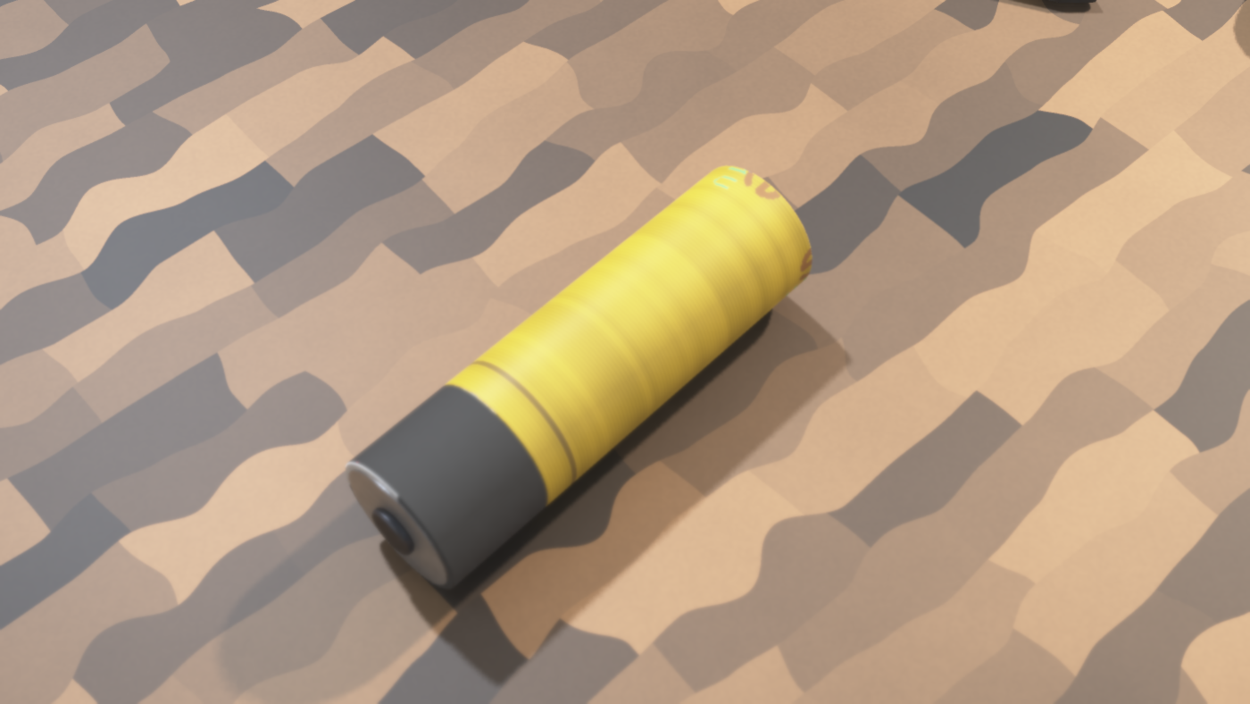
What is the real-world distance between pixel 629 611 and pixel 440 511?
0.100 ft

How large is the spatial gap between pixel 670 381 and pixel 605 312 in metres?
0.014

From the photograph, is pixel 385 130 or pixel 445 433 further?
pixel 385 130

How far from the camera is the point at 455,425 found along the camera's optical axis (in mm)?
191

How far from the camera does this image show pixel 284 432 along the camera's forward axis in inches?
8.48

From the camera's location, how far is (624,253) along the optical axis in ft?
0.685

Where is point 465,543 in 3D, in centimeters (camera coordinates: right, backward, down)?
(-2.0, -18.9, 2.4)

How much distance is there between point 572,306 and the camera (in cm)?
20.2

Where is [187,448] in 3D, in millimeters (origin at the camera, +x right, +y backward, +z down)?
(-62, -214, 14)

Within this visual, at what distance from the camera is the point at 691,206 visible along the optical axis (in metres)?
0.213

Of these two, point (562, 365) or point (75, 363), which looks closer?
point (562, 365)

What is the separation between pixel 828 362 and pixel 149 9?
135 millimetres

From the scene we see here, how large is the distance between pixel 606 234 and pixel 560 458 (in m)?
0.052

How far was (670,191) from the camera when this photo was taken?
9.47 inches

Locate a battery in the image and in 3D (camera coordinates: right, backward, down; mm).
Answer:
(579, 374), at (-6, -197, 3)

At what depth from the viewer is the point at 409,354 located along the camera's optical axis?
0.732ft

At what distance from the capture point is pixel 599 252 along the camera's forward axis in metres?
0.234
